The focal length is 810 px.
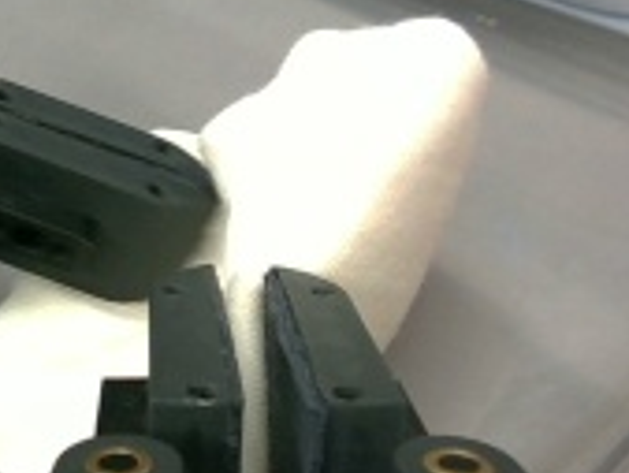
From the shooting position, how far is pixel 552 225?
159mm

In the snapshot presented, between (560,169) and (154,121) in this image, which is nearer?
(560,169)

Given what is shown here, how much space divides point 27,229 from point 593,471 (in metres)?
0.09

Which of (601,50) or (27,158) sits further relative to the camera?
(601,50)

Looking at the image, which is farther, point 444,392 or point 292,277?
point 444,392

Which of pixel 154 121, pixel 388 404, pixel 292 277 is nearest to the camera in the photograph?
pixel 388 404

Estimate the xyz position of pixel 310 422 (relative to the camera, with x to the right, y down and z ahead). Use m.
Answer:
(-0.001, 0.017, 0.074)

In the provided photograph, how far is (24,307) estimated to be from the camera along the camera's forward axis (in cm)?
12.1

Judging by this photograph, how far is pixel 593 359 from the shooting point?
0.14 metres

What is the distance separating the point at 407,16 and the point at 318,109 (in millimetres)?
104

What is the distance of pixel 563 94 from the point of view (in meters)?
0.18

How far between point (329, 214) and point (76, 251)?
0.04 meters

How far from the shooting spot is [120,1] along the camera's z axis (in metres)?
0.23

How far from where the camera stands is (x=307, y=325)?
0.283ft

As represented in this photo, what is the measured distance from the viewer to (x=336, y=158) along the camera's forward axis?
0.10m

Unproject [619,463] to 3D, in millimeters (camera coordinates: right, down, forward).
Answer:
(45, 35, 129)

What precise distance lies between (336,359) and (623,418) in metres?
0.07

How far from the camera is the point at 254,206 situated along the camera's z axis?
0.11 metres

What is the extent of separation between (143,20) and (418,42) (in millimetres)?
138

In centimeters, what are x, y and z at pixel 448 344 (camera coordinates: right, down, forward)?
(2.3, 1.9, 14.7)

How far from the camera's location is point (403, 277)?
0.11 metres

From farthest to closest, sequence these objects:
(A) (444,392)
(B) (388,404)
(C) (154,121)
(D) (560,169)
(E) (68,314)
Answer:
(C) (154,121), (D) (560,169), (A) (444,392), (E) (68,314), (B) (388,404)

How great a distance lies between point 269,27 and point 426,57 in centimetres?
11.3
